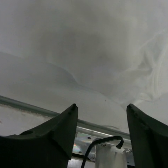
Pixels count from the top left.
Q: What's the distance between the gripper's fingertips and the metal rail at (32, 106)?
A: roughly 5.8 inches
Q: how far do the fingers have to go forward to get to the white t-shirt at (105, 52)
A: roughly 2.5 inches
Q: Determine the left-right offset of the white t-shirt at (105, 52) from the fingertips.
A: 0.2 inches right
